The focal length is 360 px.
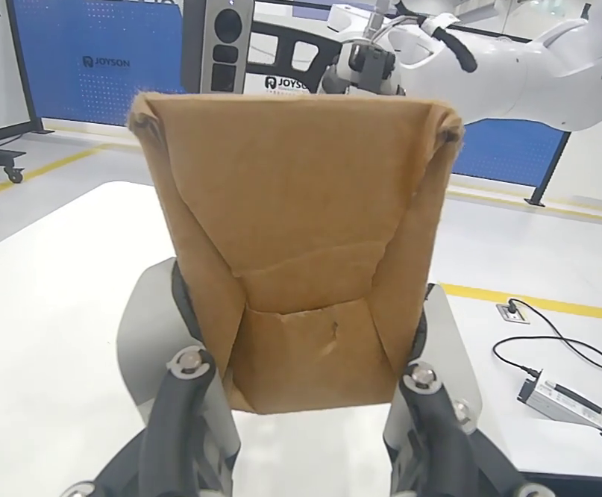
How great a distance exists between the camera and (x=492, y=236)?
2.336m

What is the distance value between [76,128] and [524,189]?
394.7 cm

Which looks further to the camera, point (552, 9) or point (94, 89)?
point (552, 9)

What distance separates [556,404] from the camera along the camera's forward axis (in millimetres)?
1010

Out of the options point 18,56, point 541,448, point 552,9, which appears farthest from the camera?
point 552,9

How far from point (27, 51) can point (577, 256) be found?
4360 millimetres

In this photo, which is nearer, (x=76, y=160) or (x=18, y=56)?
(x=76, y=160)

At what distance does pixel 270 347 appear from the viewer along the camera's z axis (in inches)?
4.33

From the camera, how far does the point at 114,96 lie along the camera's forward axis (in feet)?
10.035

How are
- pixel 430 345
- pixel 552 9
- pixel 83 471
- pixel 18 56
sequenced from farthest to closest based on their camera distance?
pixel 552 9 → pixel 18 56 → pixel 83 471 → pixel 430 345

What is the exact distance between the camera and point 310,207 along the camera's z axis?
9.3 centimetres

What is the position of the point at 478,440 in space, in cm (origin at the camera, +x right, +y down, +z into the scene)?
(4.3, 4.6, 8.0)

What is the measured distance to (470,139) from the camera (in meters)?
2.979

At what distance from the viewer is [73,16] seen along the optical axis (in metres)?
2.817

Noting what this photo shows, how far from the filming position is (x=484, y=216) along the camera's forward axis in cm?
262.3

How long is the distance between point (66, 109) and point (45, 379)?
361.5cm

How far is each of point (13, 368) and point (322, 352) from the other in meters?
0.319

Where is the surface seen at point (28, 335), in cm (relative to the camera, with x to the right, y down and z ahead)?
(-25.8, 8.1, 32.8)

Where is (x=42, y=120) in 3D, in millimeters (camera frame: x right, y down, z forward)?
(-2259, -1122, 3218)

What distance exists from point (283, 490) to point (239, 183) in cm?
23.3

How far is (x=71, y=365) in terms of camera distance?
0.999 feet

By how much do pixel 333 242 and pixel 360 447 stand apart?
0.787 ft

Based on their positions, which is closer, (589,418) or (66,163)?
(589,418)
